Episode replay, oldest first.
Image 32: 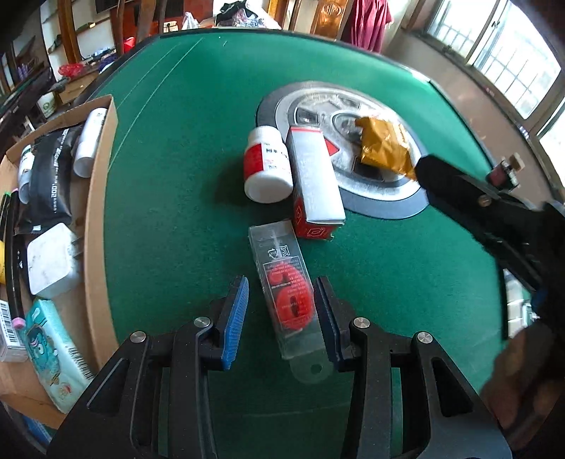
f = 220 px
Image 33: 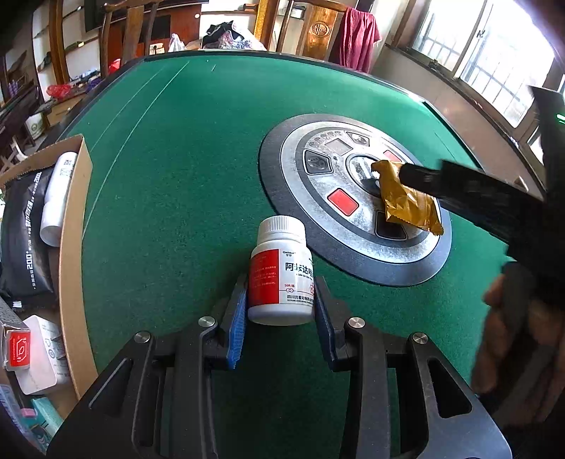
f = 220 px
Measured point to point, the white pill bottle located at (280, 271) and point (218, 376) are 0.071m apart.
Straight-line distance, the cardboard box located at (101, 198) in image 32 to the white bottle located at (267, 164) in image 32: 0.144m.
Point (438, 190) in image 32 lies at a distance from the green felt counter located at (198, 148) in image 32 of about 0.189m.
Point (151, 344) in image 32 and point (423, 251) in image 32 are 0.216m apart.
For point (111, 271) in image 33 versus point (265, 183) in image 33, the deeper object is point (265, 183) in image 33.
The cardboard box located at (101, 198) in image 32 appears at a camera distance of 0.137m.
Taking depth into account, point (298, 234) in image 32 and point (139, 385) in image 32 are 0.131m apart.
